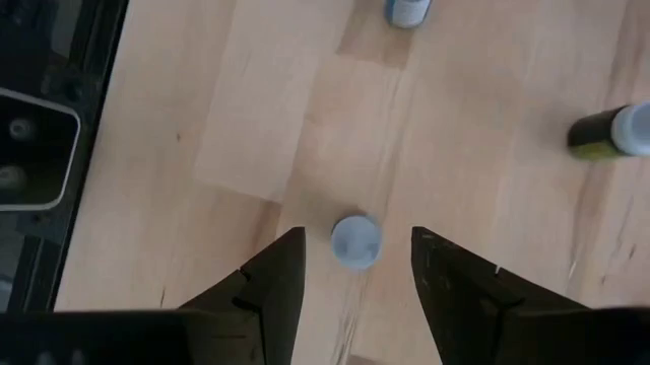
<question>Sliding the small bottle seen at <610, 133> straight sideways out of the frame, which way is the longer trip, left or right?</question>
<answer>Left.</answer>
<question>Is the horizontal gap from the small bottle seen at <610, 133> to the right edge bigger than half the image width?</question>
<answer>No.</answer>
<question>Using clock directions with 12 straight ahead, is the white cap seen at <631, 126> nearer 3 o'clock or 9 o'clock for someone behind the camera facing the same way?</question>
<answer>3 o'clock.</answer>
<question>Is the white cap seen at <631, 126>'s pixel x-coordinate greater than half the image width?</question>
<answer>Yes.</answer>
